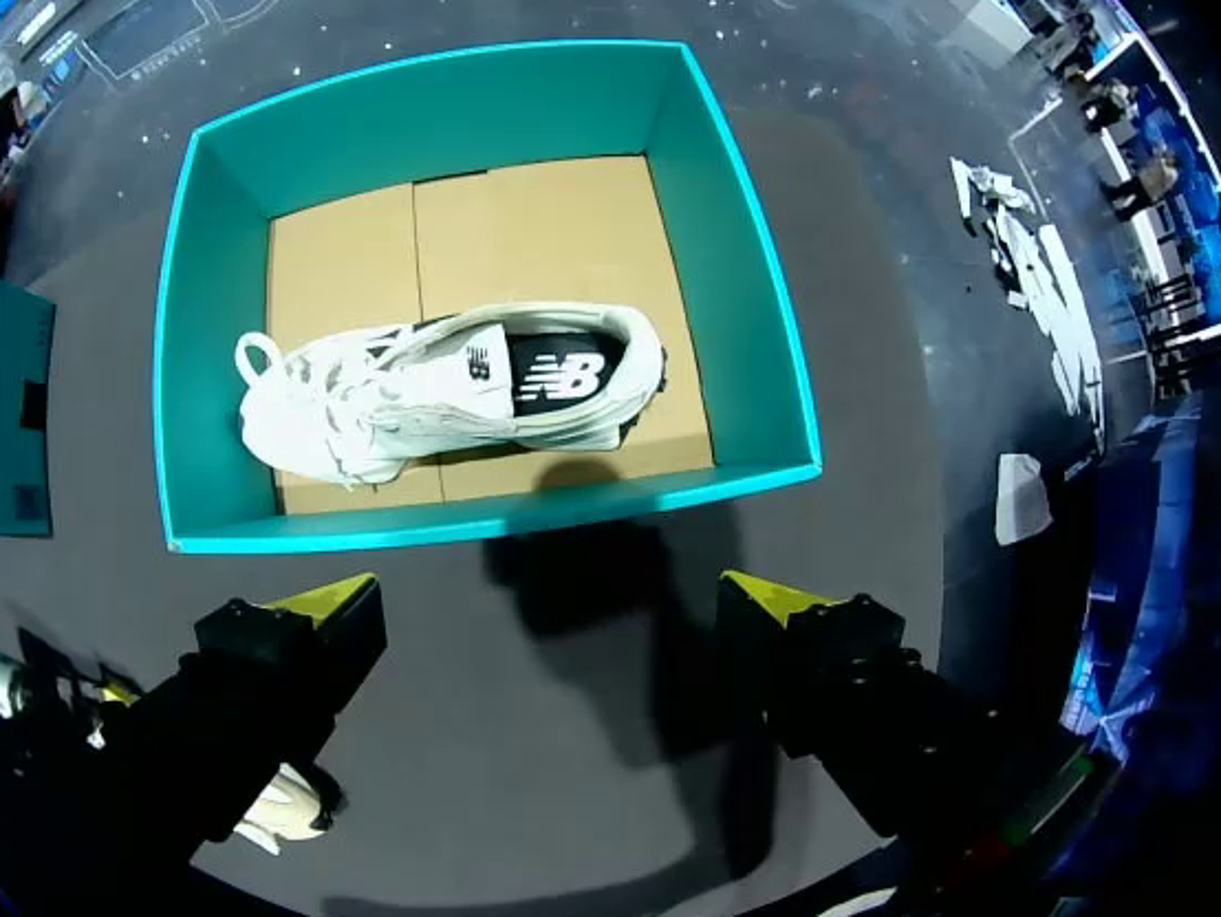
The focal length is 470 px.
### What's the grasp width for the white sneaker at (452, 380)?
Just about 7.4 centimetres.

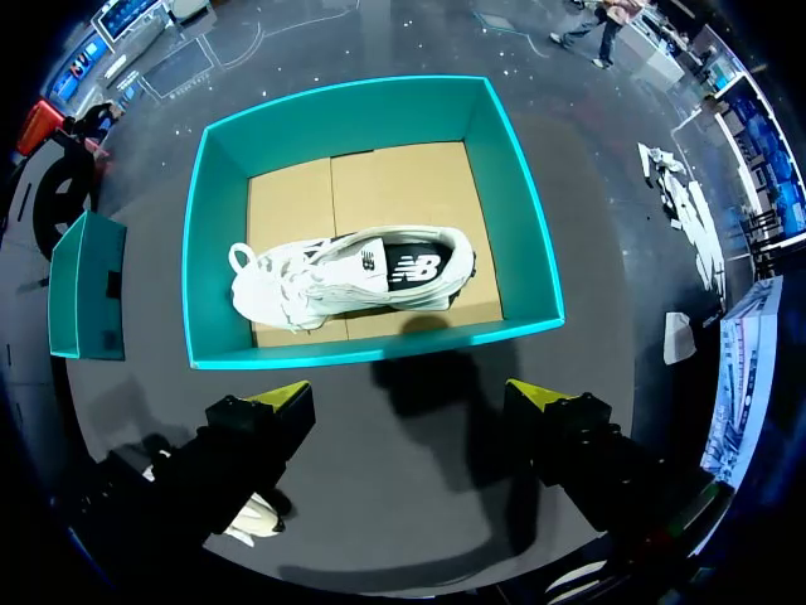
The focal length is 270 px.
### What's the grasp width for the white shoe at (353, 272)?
Just about 7.5 centimetres.

